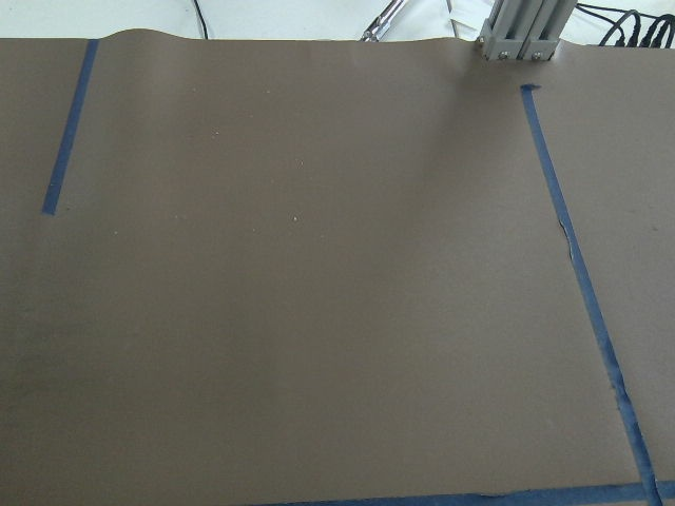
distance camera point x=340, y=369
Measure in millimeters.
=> 321
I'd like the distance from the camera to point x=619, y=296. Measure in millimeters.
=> 360
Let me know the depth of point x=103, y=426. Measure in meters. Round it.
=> 0.30
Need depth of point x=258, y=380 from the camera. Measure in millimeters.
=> 315
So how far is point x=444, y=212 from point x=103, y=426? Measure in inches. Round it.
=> 11
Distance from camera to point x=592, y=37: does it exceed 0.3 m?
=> yep
